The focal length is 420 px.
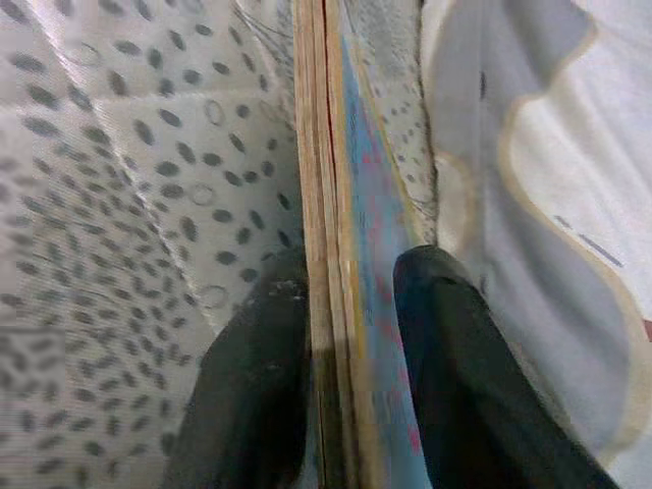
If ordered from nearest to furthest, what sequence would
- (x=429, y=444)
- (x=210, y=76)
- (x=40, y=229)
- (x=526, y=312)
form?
(x=429, y=444) → (x=40, y=229) → (x=210, y=76) → (x=526, y=312)

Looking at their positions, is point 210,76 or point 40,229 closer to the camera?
point 40,229

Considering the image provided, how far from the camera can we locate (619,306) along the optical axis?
0.200 metres

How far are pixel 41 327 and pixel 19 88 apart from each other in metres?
0.055

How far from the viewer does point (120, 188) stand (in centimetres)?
10.5

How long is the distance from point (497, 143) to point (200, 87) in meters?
0.217

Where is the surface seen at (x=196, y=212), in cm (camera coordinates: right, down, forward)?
(-3.8, -0.9, 11.8)

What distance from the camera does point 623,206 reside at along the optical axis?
0.210 meters

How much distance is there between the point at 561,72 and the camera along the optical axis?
25.3 cm

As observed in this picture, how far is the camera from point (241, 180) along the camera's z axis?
0.431ft

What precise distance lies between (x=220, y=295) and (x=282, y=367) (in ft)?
0.198

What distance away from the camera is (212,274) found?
116 millimetres

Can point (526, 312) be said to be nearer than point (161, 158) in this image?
No

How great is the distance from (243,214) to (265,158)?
0.025 metres

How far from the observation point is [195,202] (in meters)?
0.118

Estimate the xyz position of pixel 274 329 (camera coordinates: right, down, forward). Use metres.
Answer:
(-0.008, 0.013, 0.065)

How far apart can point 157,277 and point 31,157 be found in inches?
1.52

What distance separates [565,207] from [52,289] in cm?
23.7

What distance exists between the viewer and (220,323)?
0.374ft

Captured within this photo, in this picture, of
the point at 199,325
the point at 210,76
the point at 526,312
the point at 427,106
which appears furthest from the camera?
the point at 427,106

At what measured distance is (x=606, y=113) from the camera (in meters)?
0.227

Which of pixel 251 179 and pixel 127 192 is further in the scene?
pixel 251 179

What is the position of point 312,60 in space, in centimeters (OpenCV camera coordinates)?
(-0.3, -4.0, 8.9)
